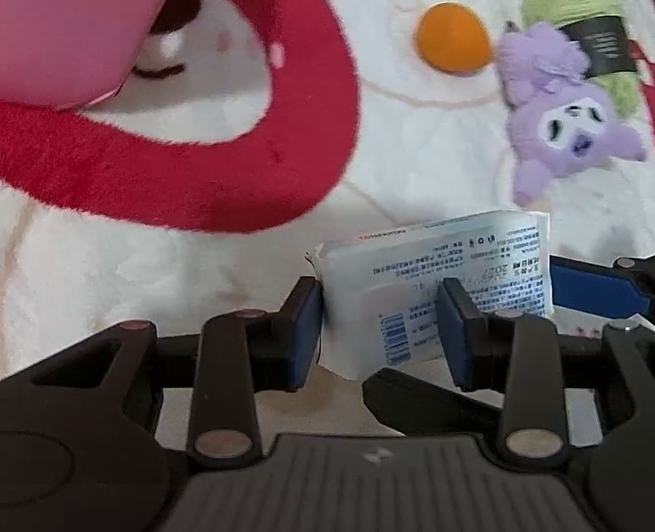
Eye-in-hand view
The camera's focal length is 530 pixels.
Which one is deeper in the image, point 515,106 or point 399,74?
point 515,106
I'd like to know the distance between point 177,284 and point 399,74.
16.8 centimetres
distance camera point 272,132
22.4 centimetres
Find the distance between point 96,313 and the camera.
16.8 centimetres
